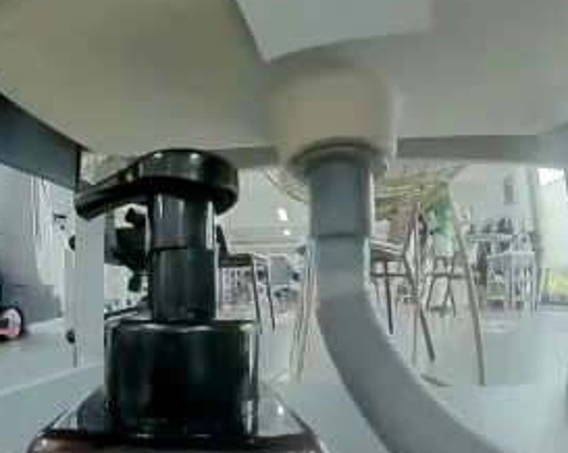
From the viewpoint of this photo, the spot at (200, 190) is 9.7 centimetres away.
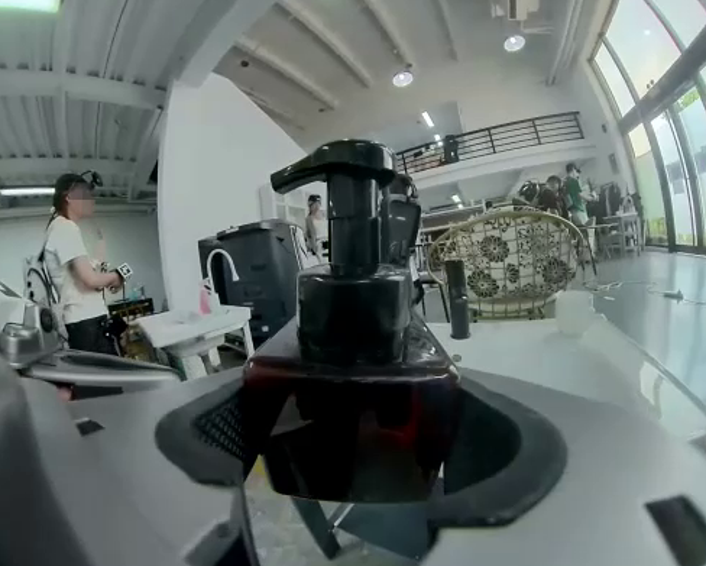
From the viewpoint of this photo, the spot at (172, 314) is 122.0 centimetres away.
